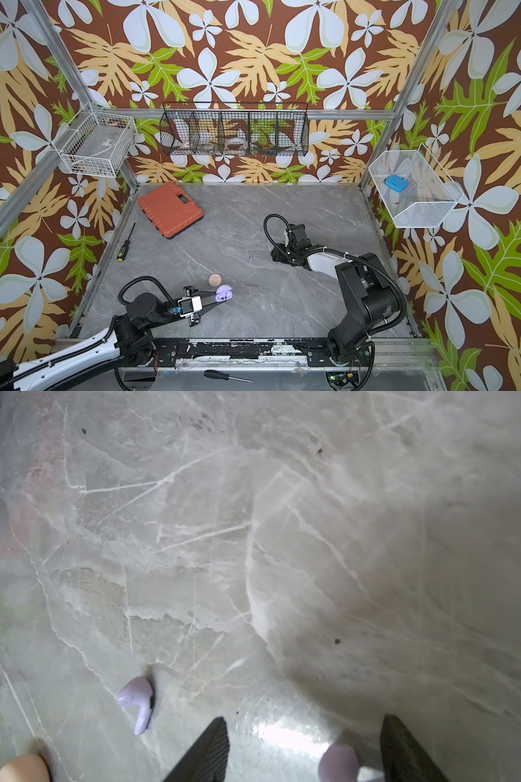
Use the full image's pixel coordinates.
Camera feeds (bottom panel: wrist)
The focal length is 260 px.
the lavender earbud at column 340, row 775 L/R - Right
